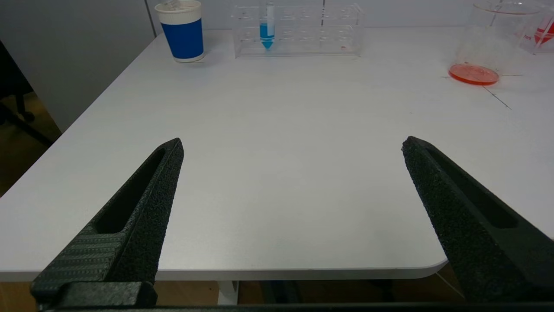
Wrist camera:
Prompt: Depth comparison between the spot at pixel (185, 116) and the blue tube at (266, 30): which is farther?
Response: the blue tube at (266, 30)

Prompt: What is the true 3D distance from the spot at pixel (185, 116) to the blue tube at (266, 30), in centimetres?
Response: roughly 25.2 centimetres

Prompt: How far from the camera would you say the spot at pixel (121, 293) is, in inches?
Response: roughly 2.4 inches

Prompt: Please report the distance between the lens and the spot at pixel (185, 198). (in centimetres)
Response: roughly 27.8 centimetres

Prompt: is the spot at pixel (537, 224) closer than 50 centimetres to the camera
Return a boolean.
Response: true

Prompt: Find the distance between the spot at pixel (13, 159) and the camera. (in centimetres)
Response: roughly 156.2 centimetres

